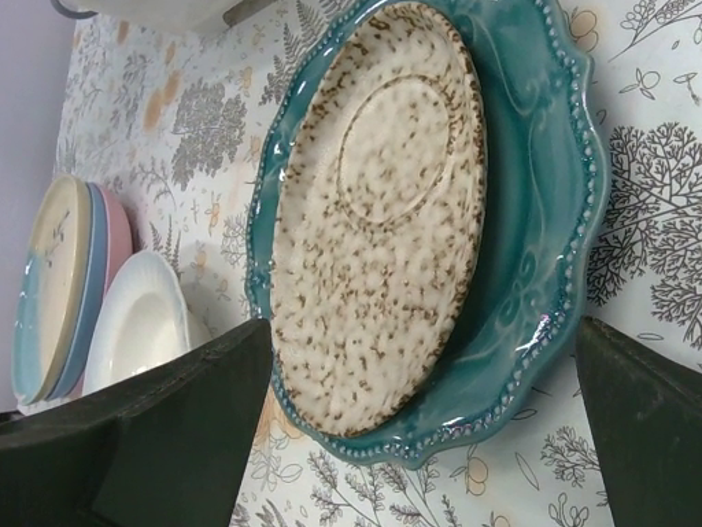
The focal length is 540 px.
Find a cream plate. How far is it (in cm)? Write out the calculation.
Location: (383, 192)
Edges: (349, 434), (410, 3)
Apparent size = √((410 - 349)² + (434 - 3)²) = 435 px
Real size ≈ 16.9 cm
Depth = focal length × real size / apparent size = 540 × 16.9 / 435 = 21.0 cm
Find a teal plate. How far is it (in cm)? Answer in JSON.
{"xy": [547, 155], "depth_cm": 17.1}
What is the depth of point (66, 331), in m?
0.41
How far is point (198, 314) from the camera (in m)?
0.37
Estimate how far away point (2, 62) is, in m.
0.73
